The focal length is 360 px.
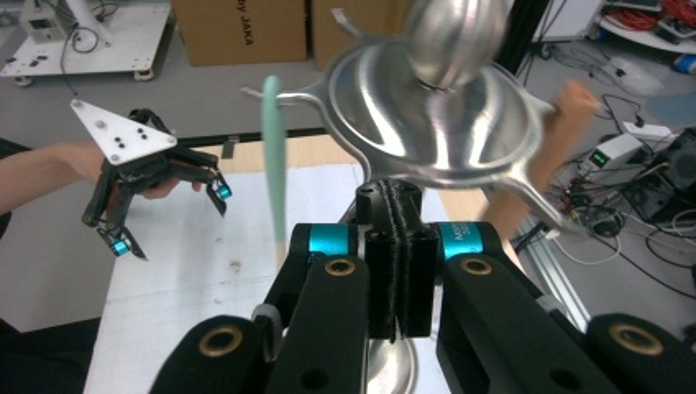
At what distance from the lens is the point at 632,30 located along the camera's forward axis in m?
2.07

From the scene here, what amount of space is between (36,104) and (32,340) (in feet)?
5.13

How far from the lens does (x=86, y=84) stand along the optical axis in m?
1.76

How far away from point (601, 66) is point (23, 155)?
2.58 m

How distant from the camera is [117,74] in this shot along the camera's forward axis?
182.4 cm

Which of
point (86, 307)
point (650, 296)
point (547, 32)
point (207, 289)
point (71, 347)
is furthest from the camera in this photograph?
point (547, 32)

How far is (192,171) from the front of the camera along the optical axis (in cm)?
41.1

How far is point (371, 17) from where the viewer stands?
1.72 m

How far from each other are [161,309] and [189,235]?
0.11 meters

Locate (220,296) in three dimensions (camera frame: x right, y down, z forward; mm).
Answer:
(-172, 135, 480)

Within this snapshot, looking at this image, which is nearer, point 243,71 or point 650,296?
point 650,296

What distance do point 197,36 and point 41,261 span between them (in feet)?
3.95

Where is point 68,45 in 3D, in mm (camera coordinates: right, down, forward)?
(-1444, -779, 1824)

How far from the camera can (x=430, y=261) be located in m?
0.08

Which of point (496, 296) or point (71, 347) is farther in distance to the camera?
point (71, 347)

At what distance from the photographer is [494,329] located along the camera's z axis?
5.6 centimetres

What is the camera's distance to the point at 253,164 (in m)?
0.64

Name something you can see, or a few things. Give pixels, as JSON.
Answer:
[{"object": "mint handle", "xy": [273, 164]}, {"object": "hooked top disc", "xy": [427, 105]}]
